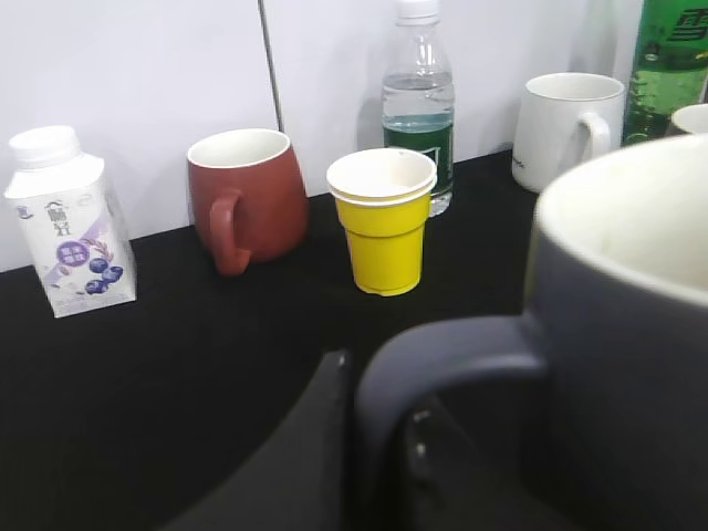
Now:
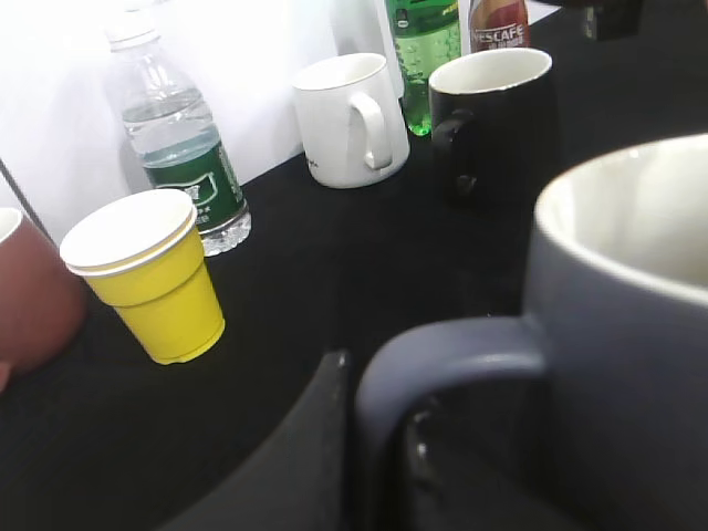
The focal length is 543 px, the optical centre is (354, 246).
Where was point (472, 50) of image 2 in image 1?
out of view
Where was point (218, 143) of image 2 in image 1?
[451, 124]
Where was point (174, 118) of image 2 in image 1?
[424, 94]
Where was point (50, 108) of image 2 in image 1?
[324, 60]
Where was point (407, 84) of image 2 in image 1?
[630, 113]
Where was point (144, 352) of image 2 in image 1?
[352, 276]
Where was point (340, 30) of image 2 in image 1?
[576, 48]
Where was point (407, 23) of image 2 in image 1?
[656, 58]
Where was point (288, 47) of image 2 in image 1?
[527, 51]
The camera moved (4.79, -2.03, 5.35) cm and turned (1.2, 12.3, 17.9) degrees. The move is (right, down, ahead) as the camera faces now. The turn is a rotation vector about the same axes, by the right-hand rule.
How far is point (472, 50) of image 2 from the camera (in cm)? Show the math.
In image 1: out of view, so can't triangulate
Depth by eye ≈ 53.9 cm
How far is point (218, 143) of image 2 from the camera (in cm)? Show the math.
In image 1: (451, 124)
Lens distortion: small
Without the rotation = (451, 124) rotated by (-1.2, -12.3, -17.9) degrees = (295, 131)
Disparity in x = 295 − 218 = 77 px
Pixels from centre = 295 − 354 = -59 px
Depth = (focal length × move right − pixels from centre × move ahead) / disparity = (543 × 4.79 − (-59) × 5.35) / 77 = (2600.97 − (-315.65)) / 77 = 2916.62 / 77 = 37.9 cm
